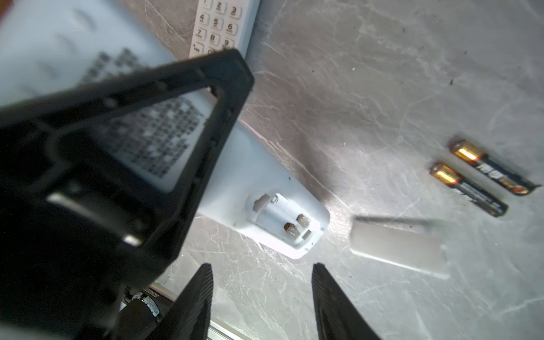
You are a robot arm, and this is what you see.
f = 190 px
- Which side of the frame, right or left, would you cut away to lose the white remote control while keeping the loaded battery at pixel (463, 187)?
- Left
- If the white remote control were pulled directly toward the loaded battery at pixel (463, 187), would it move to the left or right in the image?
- Right
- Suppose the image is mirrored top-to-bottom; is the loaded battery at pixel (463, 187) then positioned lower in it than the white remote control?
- No
